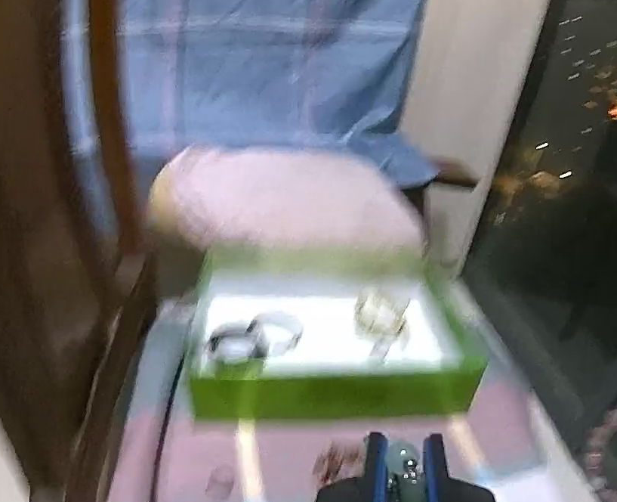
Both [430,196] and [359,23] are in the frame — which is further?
[430,196]

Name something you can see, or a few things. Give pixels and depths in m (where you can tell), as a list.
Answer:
- pale yellow bracelet (380, 314)
- pale green bead bracelet (408, 491)
- white bangle (251, 336)
- green box (327, 397): 0.399 m

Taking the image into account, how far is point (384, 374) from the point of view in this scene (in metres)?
0.392

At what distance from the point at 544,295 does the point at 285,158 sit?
2.575 ft

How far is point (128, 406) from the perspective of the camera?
1.248ft

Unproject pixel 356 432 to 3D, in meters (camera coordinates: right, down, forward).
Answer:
(0.042, 0.168, 0.407)

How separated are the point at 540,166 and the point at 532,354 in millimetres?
537

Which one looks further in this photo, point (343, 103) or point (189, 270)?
point (343, 103)

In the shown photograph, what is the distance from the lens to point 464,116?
1.265 metres

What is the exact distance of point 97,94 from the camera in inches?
14.98

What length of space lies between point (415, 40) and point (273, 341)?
944mm

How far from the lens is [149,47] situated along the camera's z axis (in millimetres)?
1016

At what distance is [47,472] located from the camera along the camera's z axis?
22.1cm

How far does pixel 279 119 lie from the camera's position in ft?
3.800

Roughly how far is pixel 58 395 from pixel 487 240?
1397 millimetres

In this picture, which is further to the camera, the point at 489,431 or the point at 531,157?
the point at 531,157

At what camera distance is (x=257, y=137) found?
3.755 ft

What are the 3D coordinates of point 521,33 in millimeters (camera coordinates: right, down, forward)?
(573, -661, 1147)
